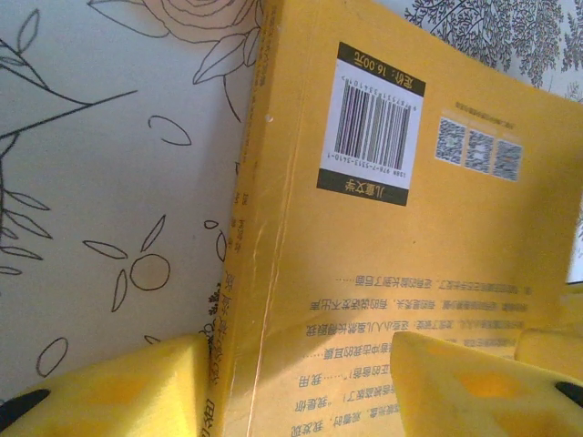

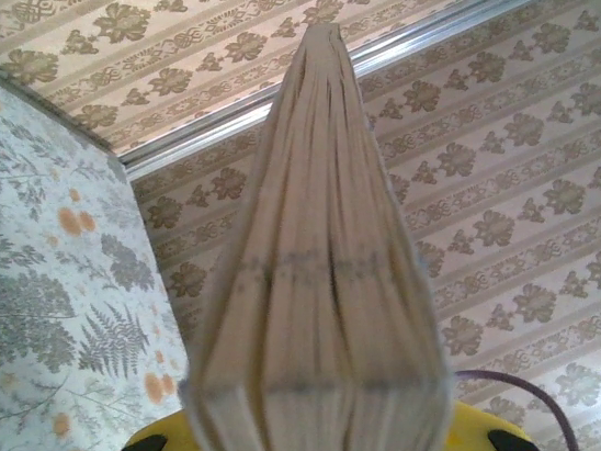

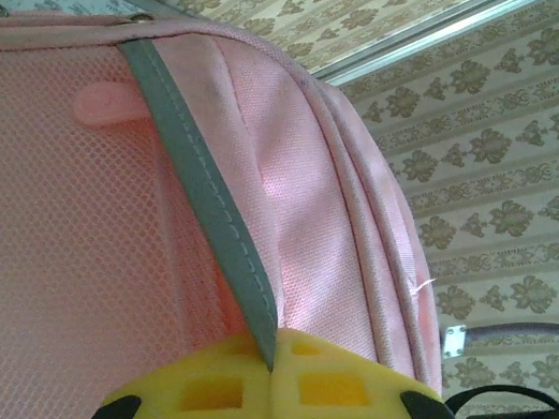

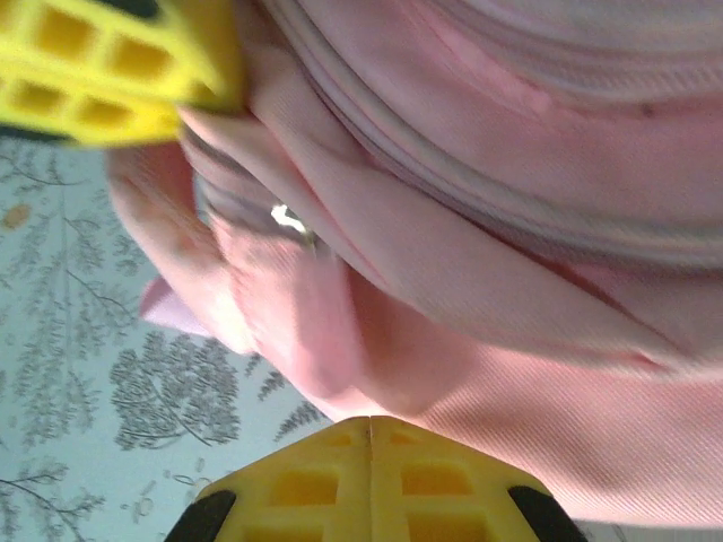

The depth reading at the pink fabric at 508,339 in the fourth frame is three inches.
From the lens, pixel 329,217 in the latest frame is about four inches away.
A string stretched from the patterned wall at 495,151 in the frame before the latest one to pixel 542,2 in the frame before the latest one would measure eleven inches.
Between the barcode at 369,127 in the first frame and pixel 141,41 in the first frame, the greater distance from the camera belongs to the barcode at 369,127 in the first frame.
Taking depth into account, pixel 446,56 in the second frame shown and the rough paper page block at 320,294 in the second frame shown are thirty-four inches apart.
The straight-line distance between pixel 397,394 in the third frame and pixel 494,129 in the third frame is thirty-three inches.
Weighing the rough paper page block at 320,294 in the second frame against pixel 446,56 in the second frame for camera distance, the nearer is the rough paper page block at 320,294 in the second frame.
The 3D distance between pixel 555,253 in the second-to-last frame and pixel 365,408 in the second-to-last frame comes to thirty-three inches.
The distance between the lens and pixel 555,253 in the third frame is thirty inches.
